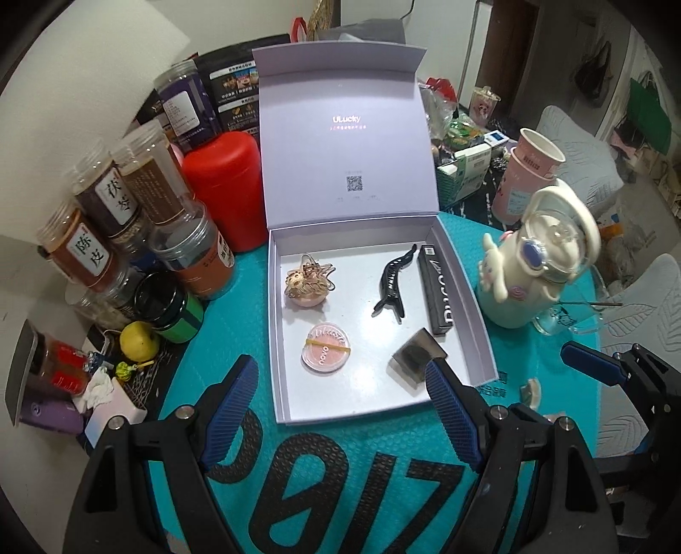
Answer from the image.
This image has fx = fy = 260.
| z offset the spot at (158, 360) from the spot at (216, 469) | 6.5 centimeters |
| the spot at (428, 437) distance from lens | 24.4 centimeters |
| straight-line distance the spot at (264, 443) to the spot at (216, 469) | 7.1 centimeters |
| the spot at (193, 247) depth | 25.4 centimeters |
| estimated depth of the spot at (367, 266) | 34.8 centimeters |
